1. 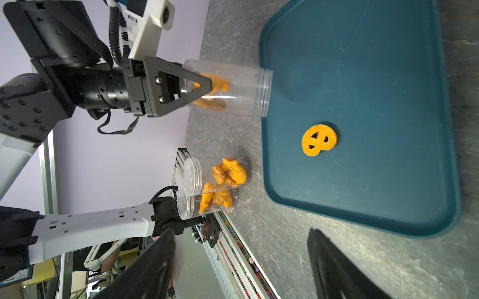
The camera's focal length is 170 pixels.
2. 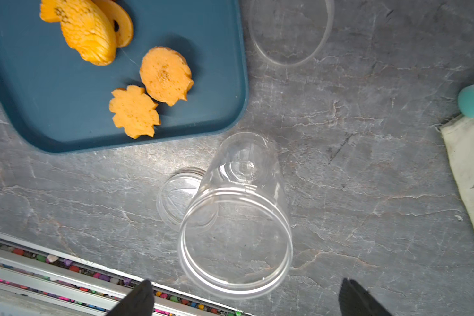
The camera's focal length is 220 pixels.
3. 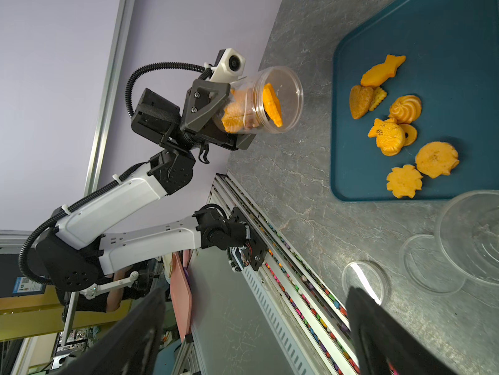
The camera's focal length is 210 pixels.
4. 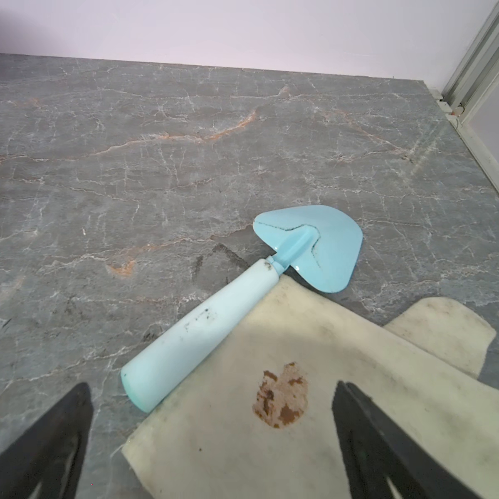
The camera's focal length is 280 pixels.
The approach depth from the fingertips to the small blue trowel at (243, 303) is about 0.069 m.
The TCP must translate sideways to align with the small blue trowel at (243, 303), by 0.017 m right.
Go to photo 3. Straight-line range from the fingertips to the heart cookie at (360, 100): 0.352 m.
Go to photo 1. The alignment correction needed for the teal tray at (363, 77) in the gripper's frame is 0.141 m right and 0.066 m up.
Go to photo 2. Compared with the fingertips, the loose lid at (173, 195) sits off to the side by 0.081 m left.
